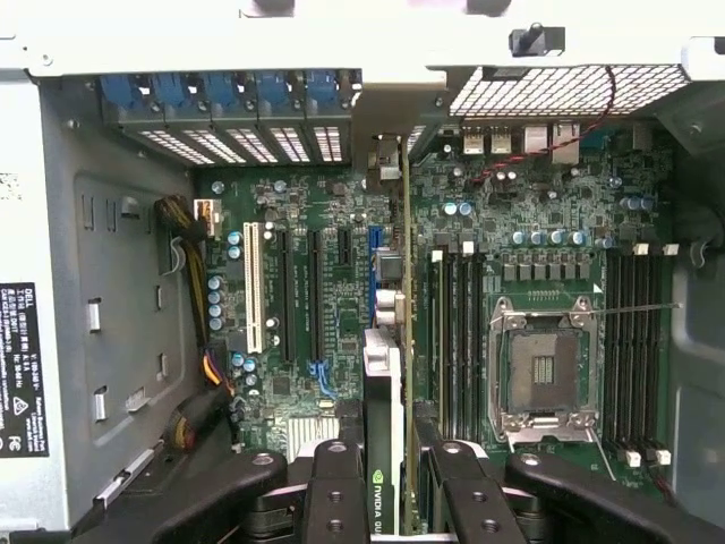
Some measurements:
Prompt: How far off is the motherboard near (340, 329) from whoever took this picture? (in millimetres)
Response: 305

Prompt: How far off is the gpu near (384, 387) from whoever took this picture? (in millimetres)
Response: 132

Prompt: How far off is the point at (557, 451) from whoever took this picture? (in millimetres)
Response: 314

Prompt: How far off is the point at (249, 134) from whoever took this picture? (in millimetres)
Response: 216

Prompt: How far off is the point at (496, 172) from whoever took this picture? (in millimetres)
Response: 296

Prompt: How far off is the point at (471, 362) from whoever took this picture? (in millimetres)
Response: 307

